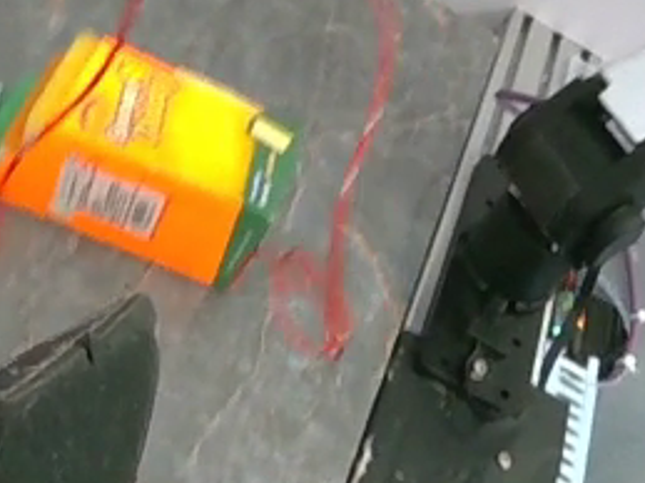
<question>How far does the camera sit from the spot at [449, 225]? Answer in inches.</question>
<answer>It's roughly 24.7 in from the lens.</answer>
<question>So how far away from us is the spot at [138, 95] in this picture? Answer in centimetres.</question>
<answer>It's 49.4 cm away.</answer>
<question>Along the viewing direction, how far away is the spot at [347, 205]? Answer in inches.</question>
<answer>Close to 23.8 in.</answer>
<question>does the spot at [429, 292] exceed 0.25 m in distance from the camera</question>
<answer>yes</answer>
